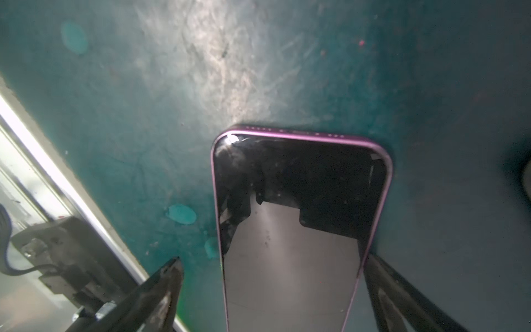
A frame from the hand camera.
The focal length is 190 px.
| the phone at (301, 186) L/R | Right. |
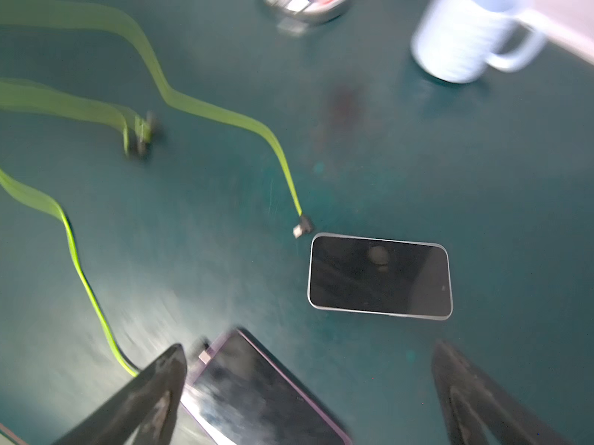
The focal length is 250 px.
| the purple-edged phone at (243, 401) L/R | Left. |
